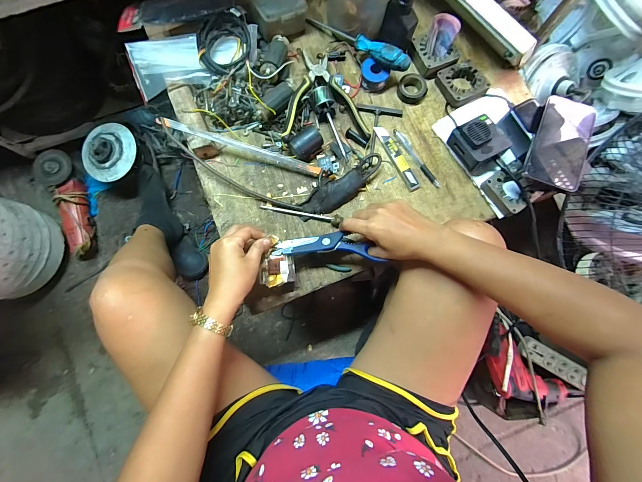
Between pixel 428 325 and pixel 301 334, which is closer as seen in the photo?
pixel 428 325

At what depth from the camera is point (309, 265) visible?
19.91 inches

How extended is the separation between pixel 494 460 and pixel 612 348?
2.237 feet

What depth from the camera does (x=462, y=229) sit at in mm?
416

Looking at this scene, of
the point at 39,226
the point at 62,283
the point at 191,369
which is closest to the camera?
the point at 191,369

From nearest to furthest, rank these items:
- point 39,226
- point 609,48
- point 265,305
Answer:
point 265,305, point 609,48, point 39,226

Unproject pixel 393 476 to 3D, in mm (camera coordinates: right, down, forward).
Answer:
(65, 212, 262)

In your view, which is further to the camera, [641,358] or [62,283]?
[62,283]

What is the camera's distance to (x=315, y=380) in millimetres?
571

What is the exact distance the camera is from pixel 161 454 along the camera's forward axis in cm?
30.0

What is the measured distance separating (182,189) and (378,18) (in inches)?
26.45

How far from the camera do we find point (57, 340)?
30.89 inches

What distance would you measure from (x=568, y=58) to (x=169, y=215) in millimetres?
1005

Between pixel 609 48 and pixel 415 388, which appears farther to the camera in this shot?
pixel 609 48

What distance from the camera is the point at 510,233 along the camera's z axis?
529mm

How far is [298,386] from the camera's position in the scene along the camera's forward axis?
1.828ft

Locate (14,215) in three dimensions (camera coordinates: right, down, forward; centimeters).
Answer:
(-70.3, -5.8, 66.7)

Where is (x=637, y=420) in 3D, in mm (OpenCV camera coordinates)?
(243, 137, 223)

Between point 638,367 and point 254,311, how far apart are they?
0.455 m

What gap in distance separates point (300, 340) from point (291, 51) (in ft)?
2.234

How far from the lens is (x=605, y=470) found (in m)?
0.222

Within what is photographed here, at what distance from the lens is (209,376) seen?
34.5cm

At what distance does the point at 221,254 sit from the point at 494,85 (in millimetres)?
609
